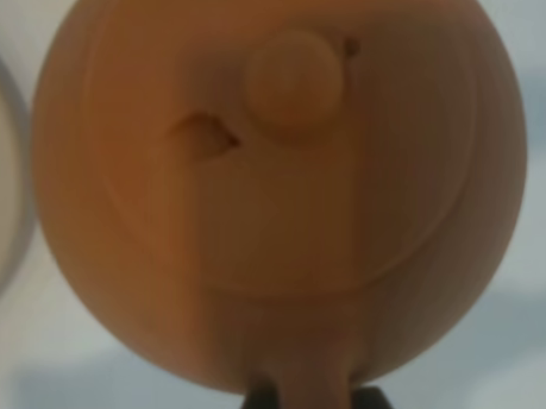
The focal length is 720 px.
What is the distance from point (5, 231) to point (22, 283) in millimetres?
20

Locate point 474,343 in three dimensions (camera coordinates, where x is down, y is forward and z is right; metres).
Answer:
(0.052, 0.269, 0.075)

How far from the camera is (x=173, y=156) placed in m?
0.126

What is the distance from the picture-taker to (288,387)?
0.107 meters

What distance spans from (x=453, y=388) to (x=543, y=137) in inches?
3.86

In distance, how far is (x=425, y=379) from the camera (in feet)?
0.859

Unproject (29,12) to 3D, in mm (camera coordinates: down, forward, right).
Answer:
(-48, 186, -61)

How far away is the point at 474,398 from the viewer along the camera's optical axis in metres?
0.273

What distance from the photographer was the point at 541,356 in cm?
28.4

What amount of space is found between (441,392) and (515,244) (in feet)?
0.203

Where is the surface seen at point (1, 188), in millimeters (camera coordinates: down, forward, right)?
(-4, 180, -66)

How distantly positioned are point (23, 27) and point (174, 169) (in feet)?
0.277

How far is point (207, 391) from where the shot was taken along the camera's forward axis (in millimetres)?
224

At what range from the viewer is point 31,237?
19.5cm

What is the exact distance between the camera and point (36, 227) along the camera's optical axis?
196 millimetres

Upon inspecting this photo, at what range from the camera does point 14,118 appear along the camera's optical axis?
0.184 meters
